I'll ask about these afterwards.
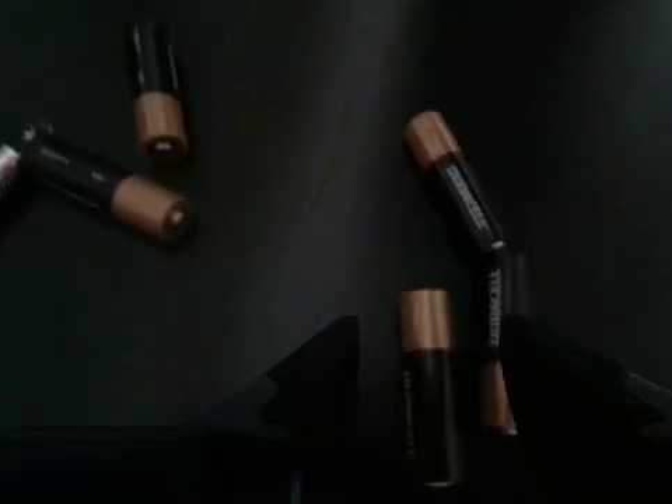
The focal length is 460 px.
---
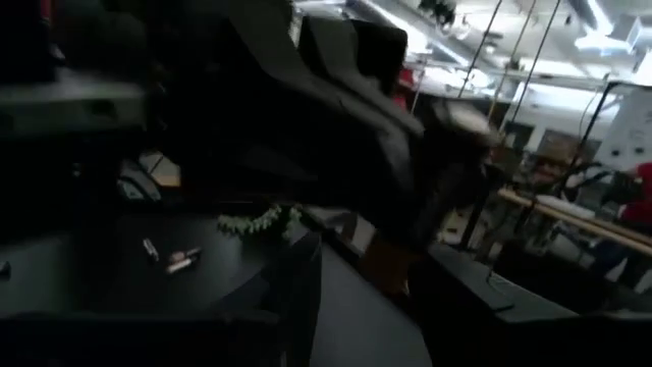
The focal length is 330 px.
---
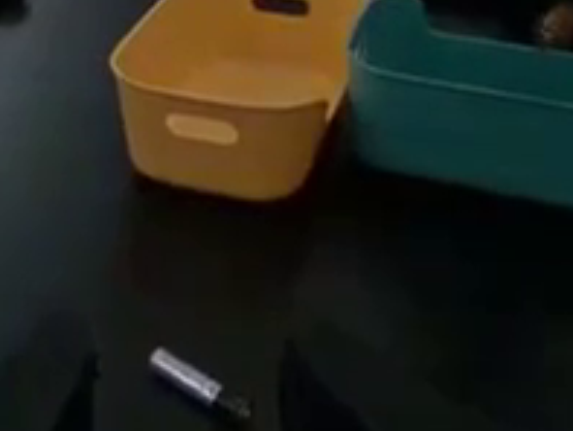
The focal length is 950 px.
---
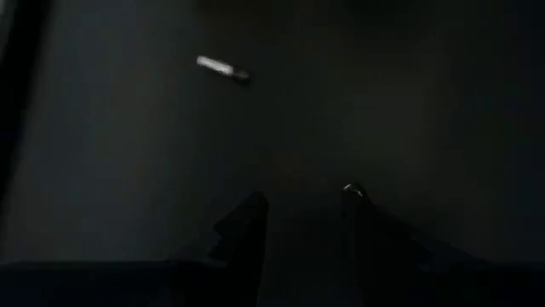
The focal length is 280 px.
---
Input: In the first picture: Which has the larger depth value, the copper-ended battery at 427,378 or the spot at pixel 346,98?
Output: The spot at pixel 346,98 is the farther one.
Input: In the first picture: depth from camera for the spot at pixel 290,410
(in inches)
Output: Approximately 2.5 inches.
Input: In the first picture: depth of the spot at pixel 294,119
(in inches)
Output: It's roughly 6.2 inches from the lens.
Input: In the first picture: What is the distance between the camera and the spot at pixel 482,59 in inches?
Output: Estimated at 6.6 inches.
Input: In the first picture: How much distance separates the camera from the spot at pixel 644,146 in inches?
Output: The depth is 6.0 inches.
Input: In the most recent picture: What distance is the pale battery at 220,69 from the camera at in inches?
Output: The depth is 8.7 inches.
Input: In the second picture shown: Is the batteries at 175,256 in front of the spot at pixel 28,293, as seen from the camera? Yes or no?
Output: no
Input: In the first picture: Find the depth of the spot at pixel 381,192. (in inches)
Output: I'd estimate 5.8 inches.
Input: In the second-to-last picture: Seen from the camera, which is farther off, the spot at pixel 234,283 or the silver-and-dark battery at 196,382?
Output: The spot at pixel 234,283 is the more distant one.
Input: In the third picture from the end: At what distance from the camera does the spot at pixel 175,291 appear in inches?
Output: Roughly 14.8 inches.
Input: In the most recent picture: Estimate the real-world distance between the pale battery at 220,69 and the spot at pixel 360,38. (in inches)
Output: 4.3 inches
